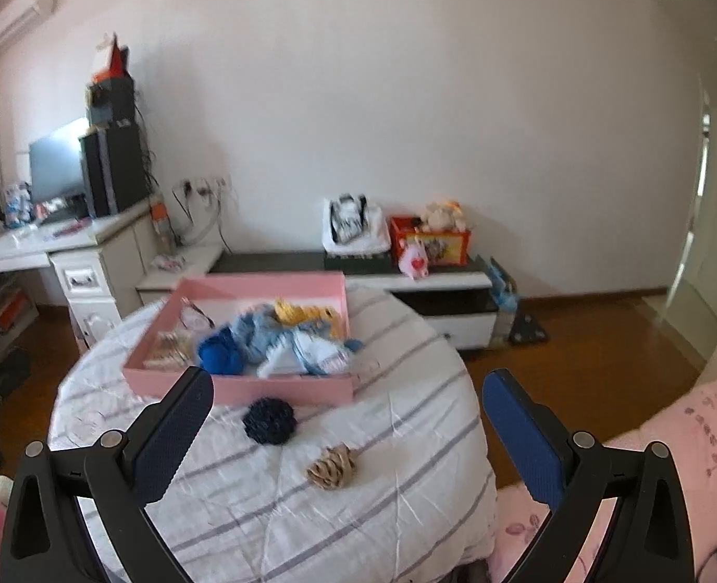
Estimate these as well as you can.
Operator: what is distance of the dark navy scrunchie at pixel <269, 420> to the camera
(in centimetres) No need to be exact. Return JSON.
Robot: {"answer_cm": 26}
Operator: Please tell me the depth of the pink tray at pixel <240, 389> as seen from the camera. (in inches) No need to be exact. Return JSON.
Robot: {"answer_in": 11}
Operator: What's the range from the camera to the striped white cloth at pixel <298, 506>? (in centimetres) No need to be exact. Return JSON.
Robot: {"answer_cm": 20}
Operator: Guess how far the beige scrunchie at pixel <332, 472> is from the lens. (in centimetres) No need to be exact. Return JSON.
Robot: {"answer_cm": 22}
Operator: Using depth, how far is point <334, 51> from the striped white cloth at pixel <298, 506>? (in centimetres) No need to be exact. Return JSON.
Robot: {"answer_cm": 136}
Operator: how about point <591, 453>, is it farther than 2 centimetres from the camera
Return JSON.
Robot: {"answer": true}
